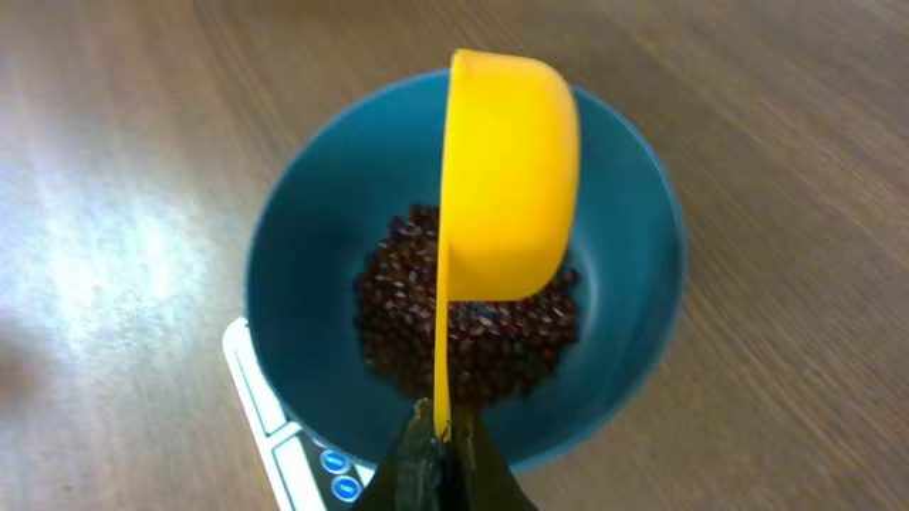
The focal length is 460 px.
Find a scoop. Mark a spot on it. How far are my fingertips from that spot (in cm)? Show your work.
Where the fingertips would meet: at (449, 423), depth ≈ 9.5 cm
Scoop: at (513, 146), depth ≈ 9.6 cm
Ahead = object depth − fingertip depth = 9.6 − 9.5 = 0.1 cm
Right of the fingertips ≈ 1.3 cm
Down from the fingertips ≈ -5.7 cm
Distance = √(ahead² + right² + down²) = √(0.1² + 1.3² + (-5.7)²) = 5.8 cm
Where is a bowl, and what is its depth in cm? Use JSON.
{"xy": [364, 171], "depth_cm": 23.2}
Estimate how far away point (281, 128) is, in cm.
35.7
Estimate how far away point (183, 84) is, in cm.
40.0
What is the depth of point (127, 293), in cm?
32.3
